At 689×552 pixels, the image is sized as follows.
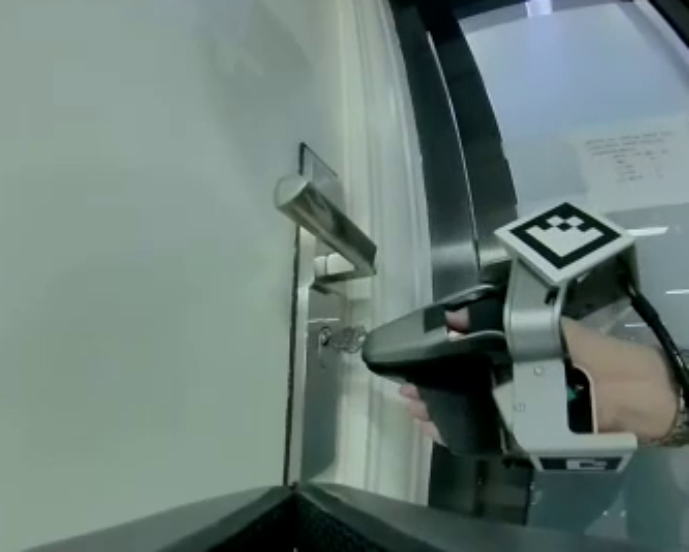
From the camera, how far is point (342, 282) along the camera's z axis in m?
0.318

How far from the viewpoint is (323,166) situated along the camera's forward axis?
34.4 centimetres

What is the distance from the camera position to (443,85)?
877 millimetres

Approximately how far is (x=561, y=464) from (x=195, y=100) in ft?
1.054

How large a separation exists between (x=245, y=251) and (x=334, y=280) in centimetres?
9.6

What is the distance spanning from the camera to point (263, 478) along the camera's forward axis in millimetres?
194

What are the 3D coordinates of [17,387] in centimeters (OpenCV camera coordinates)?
(-13.6, 4.1, 8.2)

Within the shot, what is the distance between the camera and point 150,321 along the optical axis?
0.148 metres

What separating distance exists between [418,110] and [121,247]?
85.5 cm

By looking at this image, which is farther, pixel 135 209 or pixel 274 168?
pixel 274 168

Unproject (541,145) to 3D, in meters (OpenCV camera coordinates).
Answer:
(0.487, -0.331, 0.728)

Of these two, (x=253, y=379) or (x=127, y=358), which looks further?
(x=253, y=379)

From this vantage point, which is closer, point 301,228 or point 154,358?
point 154,358

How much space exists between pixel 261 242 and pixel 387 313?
0.175m

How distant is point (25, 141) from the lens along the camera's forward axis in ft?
0.331

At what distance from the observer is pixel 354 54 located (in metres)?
0.470

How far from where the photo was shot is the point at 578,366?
150mm

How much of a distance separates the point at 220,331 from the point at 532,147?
856 millimetres

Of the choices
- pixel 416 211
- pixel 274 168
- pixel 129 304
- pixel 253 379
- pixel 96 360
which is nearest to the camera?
pixel 96 360

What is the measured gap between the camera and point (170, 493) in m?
0.131

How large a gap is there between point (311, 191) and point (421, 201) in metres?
0.361

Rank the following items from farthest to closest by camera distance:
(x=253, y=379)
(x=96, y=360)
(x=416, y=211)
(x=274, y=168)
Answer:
(x=416, y=211), (x=274, y=168), (x=253, y=379), (x=96, y=360)

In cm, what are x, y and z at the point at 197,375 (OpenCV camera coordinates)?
(-8.8, 5.9, 16.8)
